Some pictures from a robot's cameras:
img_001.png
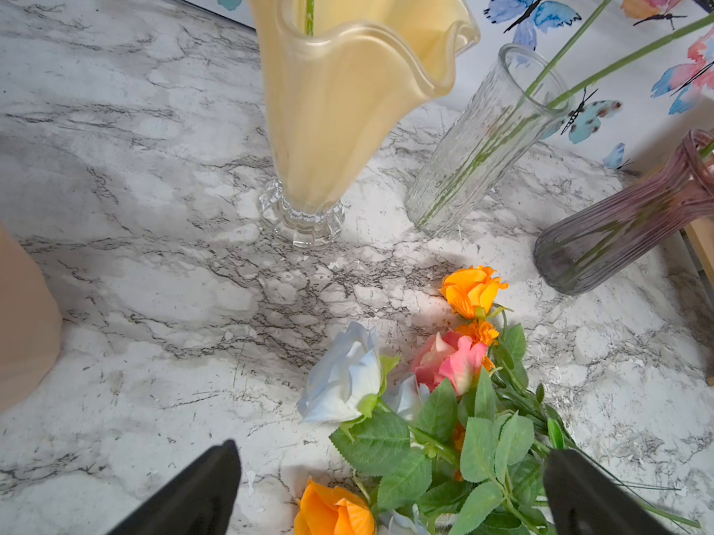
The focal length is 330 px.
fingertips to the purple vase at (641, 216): 402 mm
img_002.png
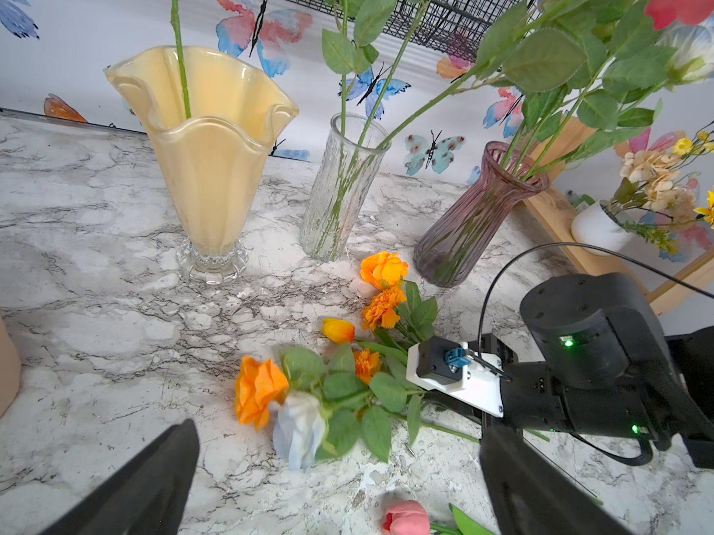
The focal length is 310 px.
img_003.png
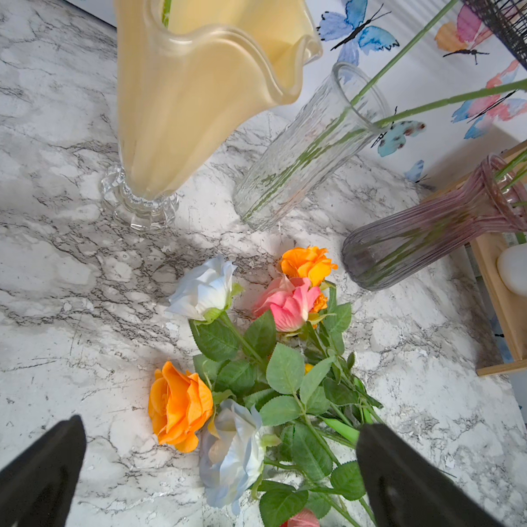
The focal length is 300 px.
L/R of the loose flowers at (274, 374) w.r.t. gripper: right
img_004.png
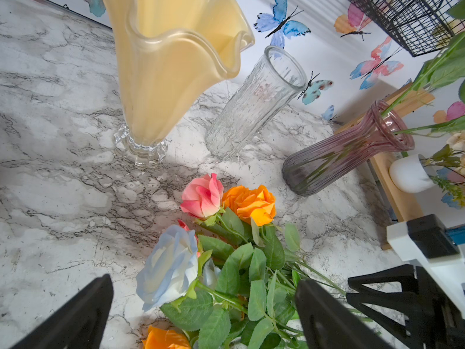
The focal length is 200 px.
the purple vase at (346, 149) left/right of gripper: right
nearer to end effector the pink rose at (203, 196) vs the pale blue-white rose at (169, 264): the pale blue-white rose
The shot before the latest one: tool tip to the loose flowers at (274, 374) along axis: 148 mm
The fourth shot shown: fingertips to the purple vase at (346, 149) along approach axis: 284 mm
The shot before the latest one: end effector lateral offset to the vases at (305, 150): right 91 mm
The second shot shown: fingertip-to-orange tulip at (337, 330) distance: 288 mm
